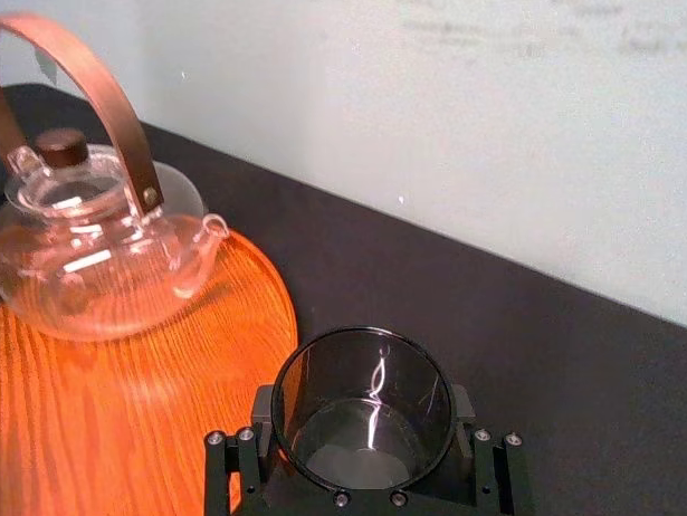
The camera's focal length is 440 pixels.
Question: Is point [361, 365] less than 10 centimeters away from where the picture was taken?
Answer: no

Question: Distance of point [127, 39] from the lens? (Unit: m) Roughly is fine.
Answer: 0.54 meters

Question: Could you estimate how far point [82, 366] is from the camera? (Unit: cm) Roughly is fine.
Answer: 28 centimeters

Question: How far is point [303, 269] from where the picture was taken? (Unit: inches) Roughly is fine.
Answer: 14 inches

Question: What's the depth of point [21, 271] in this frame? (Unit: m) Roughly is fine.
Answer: 0.27 meters

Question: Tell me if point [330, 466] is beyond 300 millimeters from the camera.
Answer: no

